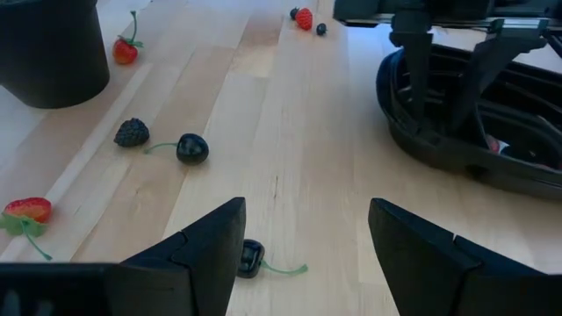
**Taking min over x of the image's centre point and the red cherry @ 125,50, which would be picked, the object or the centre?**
The object.

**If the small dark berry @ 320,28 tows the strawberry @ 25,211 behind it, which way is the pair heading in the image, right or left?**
Right.

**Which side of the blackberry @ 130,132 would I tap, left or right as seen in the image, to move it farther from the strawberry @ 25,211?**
Left.

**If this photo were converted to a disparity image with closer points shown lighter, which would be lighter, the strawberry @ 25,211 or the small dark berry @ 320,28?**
The strawberry.

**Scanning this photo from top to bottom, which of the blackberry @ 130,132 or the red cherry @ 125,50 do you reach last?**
The blackberry.

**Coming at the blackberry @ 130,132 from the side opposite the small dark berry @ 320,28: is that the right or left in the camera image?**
Left.

